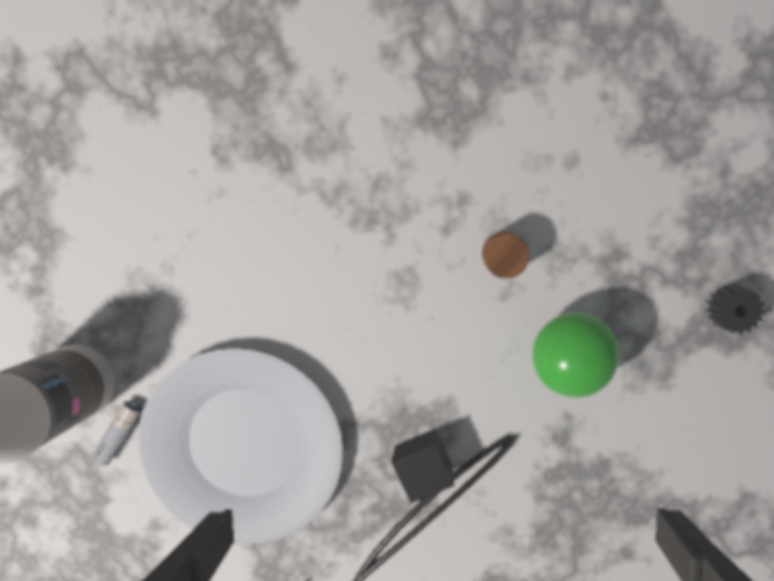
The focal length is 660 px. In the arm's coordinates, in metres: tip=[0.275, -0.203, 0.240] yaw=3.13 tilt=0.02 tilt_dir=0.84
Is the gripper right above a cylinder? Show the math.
Cylinder: pixel (506, 255)
Spot straight below the gripper: (447, 310)
Gap right in the picture ≈ 0.038 m
Gap up in the picture ≈ 0.041 m
Picture right, in the arm's axes = (cos(yaw), sin(yaw)) = (cos(3.13), sin(3.13)) = (-1.000, 0.012)
Picture up, in the arm's axes = (-sin(yaw), cos(yaw)) = (-0.012, -1.000)
Move = gap right * picture right + gap up * picture up = 0.038 * (-1.000, 0.012) + 0.041 * (-0.012, -1.000) = (-0.038, -0.041) m
New position = tip + move = (0.275, -0.203) + (-0.038, -0.041) = (0.237, -0.244) m
Distance to move = sqrt((-0.038)^2 + (-0.041)^2) = 0.056 m
Lined up (within 0.02 m)? 0.056 >= 0.02, so no
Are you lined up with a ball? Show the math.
Ball: pixel (576, 354)
Spot straight below the gripper: (447, 310)
Gap right in the picture ≈ 0.080 m
Gap up in the picture ≈ -0.019 m
Picture right, in the arm's axes = (cos(yaw), sin(yaw)) = (cos(3.13), sin(3.13)) = (-1.000, 0.012)
Picture up, in the arm's axes = (-sin(yaw), cos(yaw)) = (-0.012, -1.000)
Move = gap right * picture right + gap up * picture up = 0.080 * (-1.000, 0.012) + (-0.019) * (-0.012, -1.000) = (-0.080, 0.020) m
New position = tip + move = (0.275, -0.203) + (-0.080, 0.020) = (0.195, -0.183) m
Distance to move = sqrt((-0.080)^2 + 0.020^2) = 0.082 m
Lined up (within 0.02 m)? 0.082 >= 0.02, so no
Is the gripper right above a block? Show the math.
Block: pixel (423, 466)
Spot straight below the gripper: (447, 310)
Gap right in the picture ≈ -0.018 m
Gap up in the picture ≈ -0.102 m
Picture right, in the arm's axes = (cos(yaw), sin(yaw)) = (cos(3.13), sin(3.13)) = (-1.000, 0.012)
Picture up, in the arm's axes = (-sin(yaw), cos(yaw)) = (-0.012, -1.000)
Move = gap right * picture right + gap up * picture up = -0.018 * (-1.000, 0.012) + (-0.102) * (-0.012, -1.000) = (0.019, 0.102) m
New position = tip + move = (0.275, -0.203) + (0.019, 0.102) = (0.294, -0.101) m
Distance to move = sqrt(0.019^2 + 0.102^2) = 0.104 m
Lined up (within 0.02 m)? 0.104 >= 0.02, so no
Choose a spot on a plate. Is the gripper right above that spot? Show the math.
Plate: pixel (240, 444)
Spot straight below the gripper: (447, 310)
Gap right in the picture ≈ -0.153 m
Gap up in the picture ≈ -0.099 m
Picture right, in the arm's axes = (cos(yaw), sin(yaw)) = (cos(3.13), sin(3.13)) = (-1.000, 0.012)
Picture up, in the arm's axes = (-sin(yaw), cos(yaw)) = (-0.012, -1.000)
Move = gap right * picture right + gap up * picture up = -0.153 * (-1.000, 0.012) + (-0.099) * (-0.012, -1.000) = (0.154, 0.097) m
New position = tip + move = (0.275, -0.203) + (0.154, 0.097) = (0.429, -0.106) m
Distance to move = sqrt(0.154^2 + 0.097^2) = 0.182 m
Lined up (within 0.02 m)? 0.182 >= 0.02, so no
